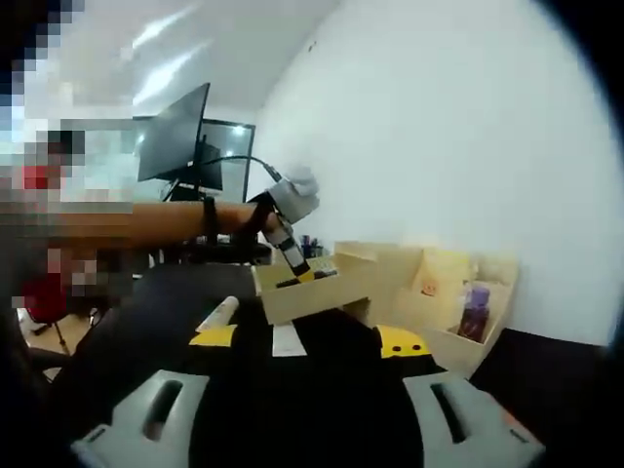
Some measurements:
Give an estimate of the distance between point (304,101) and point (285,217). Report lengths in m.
1.167m.

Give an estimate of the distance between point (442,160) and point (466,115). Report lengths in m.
0.142m.

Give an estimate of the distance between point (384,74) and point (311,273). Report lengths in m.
0.732m.

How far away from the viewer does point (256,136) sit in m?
2.304m.

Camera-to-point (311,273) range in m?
0.313m.

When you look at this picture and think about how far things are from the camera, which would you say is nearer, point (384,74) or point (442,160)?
Point (442,160).

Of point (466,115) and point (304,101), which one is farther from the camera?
Point (304,101).

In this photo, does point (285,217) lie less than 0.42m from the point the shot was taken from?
Yep.

